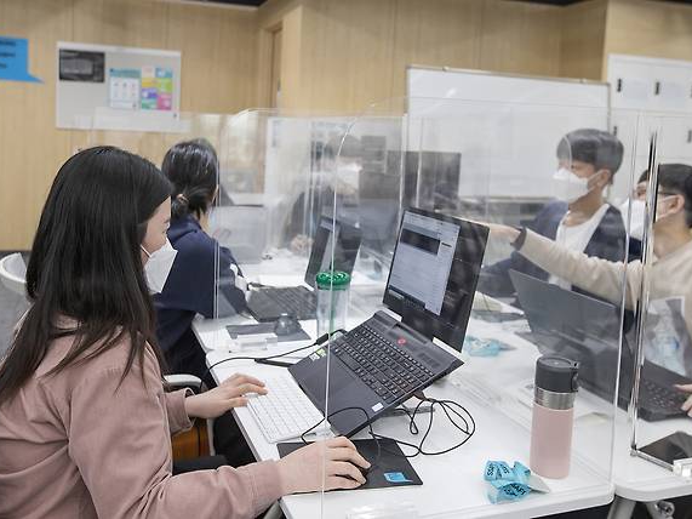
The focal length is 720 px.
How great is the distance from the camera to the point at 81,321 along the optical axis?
1.17 m

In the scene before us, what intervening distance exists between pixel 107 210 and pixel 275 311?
1.23 m

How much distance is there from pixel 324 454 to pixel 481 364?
0.67m

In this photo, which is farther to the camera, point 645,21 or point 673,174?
point 645,21

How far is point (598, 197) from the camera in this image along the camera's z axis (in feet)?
8.30

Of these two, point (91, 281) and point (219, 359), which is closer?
point (91, 281)

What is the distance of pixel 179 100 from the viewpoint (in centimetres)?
699

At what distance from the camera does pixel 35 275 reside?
49.1 inches

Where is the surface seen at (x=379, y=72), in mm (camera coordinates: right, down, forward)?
(284, -1565, 5998)

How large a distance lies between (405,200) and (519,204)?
1.34 meters

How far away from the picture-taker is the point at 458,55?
247 inches

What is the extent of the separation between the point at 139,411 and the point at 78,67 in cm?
630

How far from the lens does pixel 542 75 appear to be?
252 inches

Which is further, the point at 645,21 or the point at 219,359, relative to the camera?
the point at 645,21

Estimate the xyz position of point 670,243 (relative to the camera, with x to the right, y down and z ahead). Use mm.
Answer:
(931, -47, 2033)

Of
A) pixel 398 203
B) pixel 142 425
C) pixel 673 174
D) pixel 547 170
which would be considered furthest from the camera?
pixel 547 170

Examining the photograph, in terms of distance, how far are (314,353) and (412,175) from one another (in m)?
1.29

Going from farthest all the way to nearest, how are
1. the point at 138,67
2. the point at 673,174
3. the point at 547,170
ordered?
the point at 138,67 > the point at 547,170 > the point at 673,174

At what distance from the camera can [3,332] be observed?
14.8ft

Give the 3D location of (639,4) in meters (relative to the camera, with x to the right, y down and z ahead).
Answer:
(2.43, -2.12, 5.90)

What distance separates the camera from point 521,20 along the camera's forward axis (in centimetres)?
643

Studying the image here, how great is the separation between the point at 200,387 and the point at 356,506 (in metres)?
0.93

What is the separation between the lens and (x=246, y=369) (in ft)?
6.17
